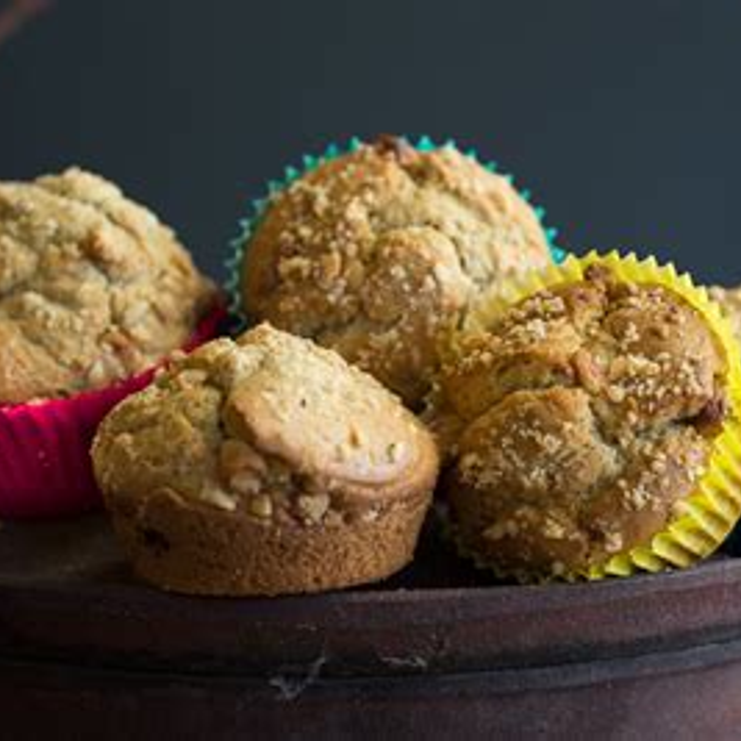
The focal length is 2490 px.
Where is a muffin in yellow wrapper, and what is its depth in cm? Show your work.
Position in the image: (595, 423)
Edges: (509, 575), (678, 273)
Span in the image = √((678 - 509)² + (575 - 273)²) = 346 px
True span ≈ 6.8 cm
Distance = focal length × true span / span in the image = 2490 × 6.8 / 346 = 48.9 cm
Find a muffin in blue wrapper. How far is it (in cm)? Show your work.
Position in the image: (384, 251)
Edges: (226, 284), (542, 217)
Span in the image = √((542 - 226)² + (284 - 217)²) = 323 px
True span ≈ 6.9 cm
Distance = focal length × true span / span in the image = 2490 × 6.9 / 323 = 53.2 cm
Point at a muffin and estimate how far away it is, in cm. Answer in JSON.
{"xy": [31, 334], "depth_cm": 53.9}
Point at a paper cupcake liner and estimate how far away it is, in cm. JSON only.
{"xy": [18, 442], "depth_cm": 53.7}
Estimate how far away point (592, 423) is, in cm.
48.6
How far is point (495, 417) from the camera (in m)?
0.489
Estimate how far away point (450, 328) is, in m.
0.518
